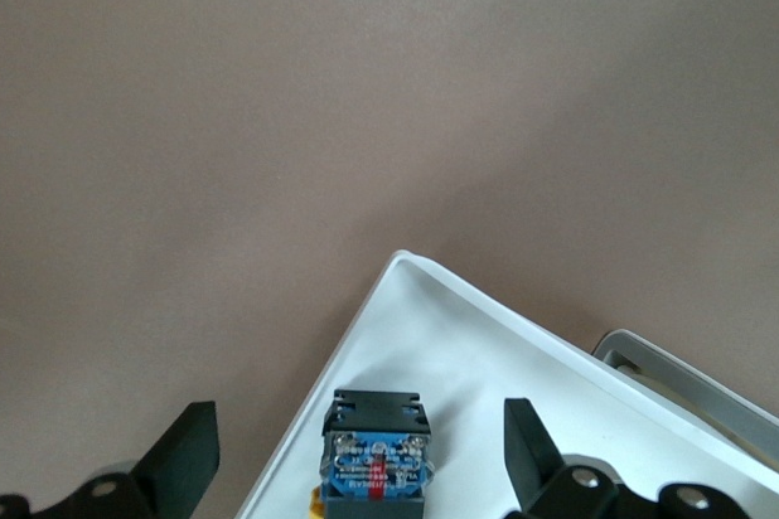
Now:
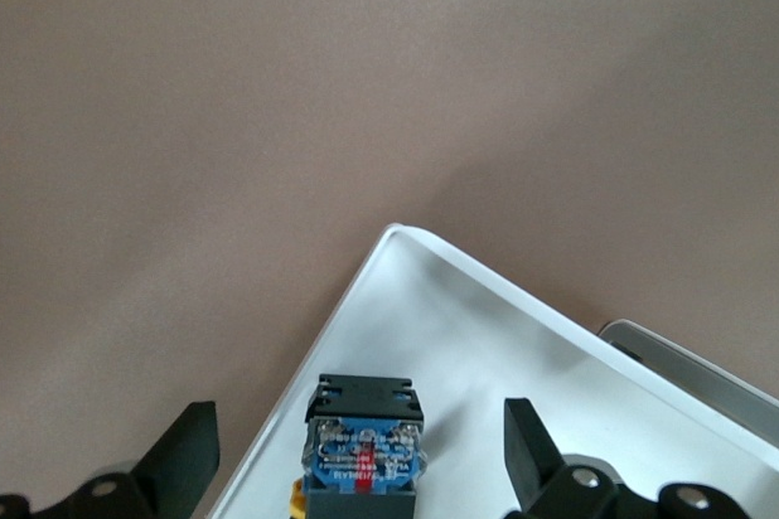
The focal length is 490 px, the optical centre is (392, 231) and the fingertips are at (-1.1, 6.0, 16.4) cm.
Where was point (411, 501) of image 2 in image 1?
[420, 507]
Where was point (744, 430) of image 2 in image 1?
[727, 445]
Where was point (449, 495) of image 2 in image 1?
[455, 500]
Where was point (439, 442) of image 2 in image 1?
[444, 451]
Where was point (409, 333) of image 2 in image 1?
[416, 349]
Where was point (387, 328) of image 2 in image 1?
[396, 344]
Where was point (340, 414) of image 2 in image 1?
[354, 429]
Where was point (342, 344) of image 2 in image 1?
[354, 361]
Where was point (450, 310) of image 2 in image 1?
[454, 330]
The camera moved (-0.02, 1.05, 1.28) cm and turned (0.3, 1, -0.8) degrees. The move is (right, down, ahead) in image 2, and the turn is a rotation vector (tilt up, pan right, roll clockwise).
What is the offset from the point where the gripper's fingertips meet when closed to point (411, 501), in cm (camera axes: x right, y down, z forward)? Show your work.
Same point in image 1: (420, 507)
Lens distortion: small
Corrected for the turn = (420, 507) rotated by (-0.3, -1, 0.8) degrees = (408, 510)
Parallax in y = 510 - 501 = 9 px, too small to triangulate
Depth by eye ~ 15.1 cm
Right of the camera = (x - centre x) * depth / focal length = (411 - 392) * 15.1 / 490 = 0.6 cm
Down from the camera = (y - centre y) * depth / focal length = (501 - 231) * 15.1 / 490 = 8.3 cm
From the fingertips = (right, down, depth) - fingertips = (0.6, 8.3, 15.1) - (-1.1, 6.0, 16.4) = (1.7, 2.3, -1.3) cm
Between the fingers? no
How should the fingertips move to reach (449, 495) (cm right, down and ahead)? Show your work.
Same point in image 1: (455, 500)
Lens distortion: small
Corrected for the turn = (455, 500) rotated by (-0.3, -1, 0.8) degrees = (443, 504)
Parallax in y = 504 - 495 = 9 px, too small to triangulate
Depth by eye ~ 23.6 cm
Right of the camera ~ 2.8 cm
Down from the camera ~ 12.9 cm
From the fingertips = (right, down, depth) - fingertips = (2.8, 12.9, 23.6) - (-1.1, 6.0, 16.4) = (3.9, 6.9, 7.2) cm
Between the fingers? no
